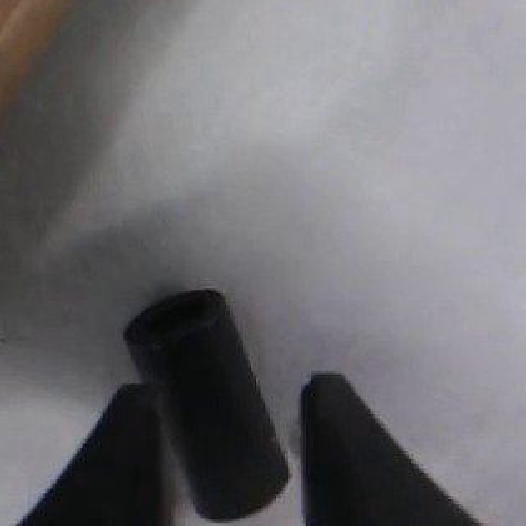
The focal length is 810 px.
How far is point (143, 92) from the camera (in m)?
0.107
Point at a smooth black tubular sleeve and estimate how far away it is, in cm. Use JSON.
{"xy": [202, 390], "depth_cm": 10.9}
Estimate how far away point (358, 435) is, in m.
0.096
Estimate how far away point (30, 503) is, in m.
0.116
